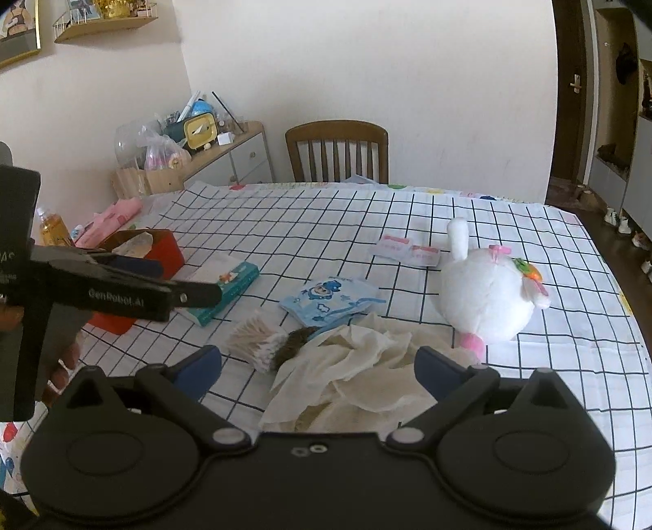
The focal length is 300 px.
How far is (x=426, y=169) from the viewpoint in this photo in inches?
45.86

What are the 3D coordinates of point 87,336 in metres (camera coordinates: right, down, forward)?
(-0.365, 0.091, 0.368)

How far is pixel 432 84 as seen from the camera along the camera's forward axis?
0.93m

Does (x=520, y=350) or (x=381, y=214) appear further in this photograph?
(x=381, y=214)

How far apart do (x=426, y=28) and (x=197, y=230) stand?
1069 millimetres

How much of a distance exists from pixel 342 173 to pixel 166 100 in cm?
85.8

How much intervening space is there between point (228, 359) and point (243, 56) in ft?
4.23

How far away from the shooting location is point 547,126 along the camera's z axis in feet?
2.80

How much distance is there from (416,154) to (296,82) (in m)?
0.58

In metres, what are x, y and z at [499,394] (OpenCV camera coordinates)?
(0.054, 0.035, 0.075)

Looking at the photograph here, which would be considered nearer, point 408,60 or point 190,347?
point 190,347

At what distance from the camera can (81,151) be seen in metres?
0.72

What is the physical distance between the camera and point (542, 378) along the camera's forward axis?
7.2cm

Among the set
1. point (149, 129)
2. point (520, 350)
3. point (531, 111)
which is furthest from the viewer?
point (531, 111)

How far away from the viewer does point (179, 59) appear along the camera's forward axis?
103.2cm

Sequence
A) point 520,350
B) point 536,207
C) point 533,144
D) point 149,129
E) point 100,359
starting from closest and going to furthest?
1. point 520,350
2. point 100,359
3. point 536,207
4. point 149,129
5. point 533,144

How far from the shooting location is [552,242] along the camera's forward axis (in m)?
0.38

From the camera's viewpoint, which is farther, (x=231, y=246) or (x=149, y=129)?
(x=149, y=129)

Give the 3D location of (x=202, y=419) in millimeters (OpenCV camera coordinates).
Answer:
(-27, 32, 60)

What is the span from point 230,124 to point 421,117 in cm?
79.8

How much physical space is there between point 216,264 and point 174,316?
0.322 ft

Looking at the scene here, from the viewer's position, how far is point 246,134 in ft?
3.77

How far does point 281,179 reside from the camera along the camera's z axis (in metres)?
1.39
